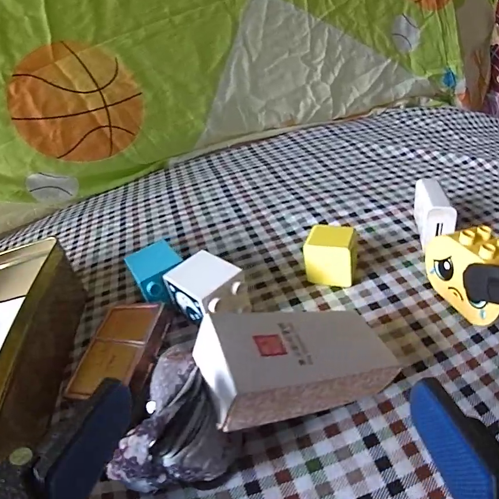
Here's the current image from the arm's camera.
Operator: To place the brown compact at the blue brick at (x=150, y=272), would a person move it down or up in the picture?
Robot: up
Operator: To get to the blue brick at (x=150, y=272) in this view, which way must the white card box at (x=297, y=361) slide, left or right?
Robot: left
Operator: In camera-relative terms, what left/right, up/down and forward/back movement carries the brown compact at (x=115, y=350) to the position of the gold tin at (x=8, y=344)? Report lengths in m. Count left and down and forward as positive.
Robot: 0.052, -0.005, -0.034
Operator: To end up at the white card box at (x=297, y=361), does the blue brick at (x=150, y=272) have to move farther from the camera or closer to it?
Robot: closer
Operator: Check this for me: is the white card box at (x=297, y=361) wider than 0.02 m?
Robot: Yes
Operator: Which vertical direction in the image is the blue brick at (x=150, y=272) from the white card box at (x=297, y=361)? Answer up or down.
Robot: up
